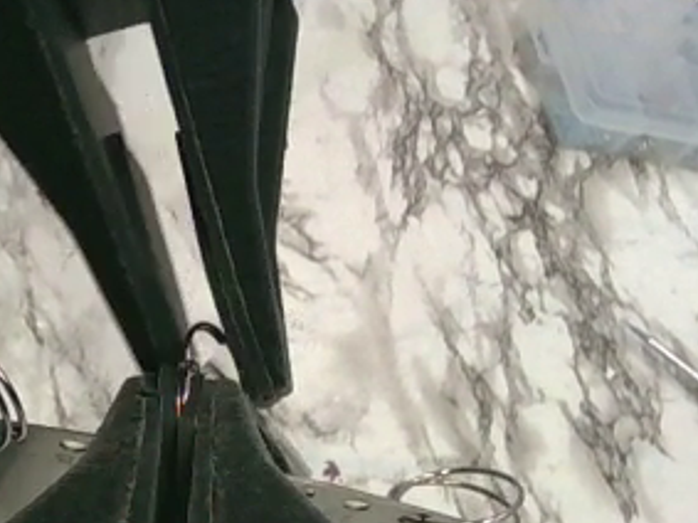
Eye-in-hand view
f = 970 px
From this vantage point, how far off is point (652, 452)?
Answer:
~56.0 cm.
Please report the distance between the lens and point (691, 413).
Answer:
~58.9 cm.
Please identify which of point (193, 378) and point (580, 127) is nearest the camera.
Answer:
Point (193, 378).
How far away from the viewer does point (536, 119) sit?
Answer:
~67.5 cm.
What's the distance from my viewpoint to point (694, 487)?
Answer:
~56.0 cm.
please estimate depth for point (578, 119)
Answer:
~64.0 cm.
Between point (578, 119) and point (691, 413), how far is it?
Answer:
~19.4 cm.
